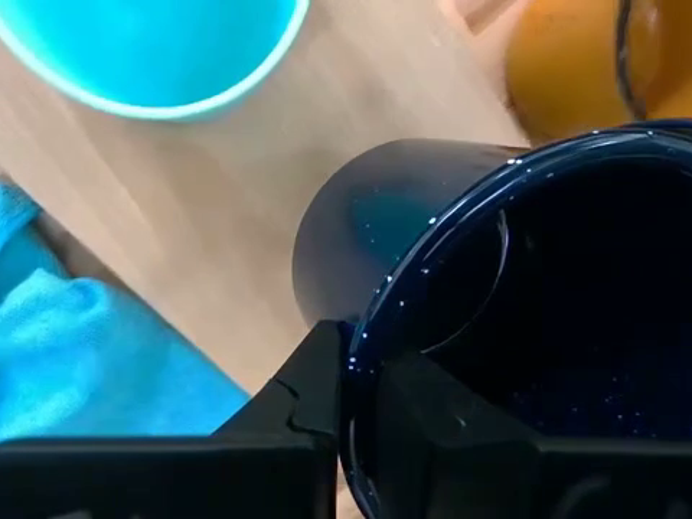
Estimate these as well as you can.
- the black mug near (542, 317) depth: 0.156m
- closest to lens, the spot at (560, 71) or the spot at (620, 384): the spot at (620, 384)
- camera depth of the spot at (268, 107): 0.214m
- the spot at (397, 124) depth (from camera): 0.230m
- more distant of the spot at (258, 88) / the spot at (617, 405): the spot at (258, 88)
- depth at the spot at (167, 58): 0.196m
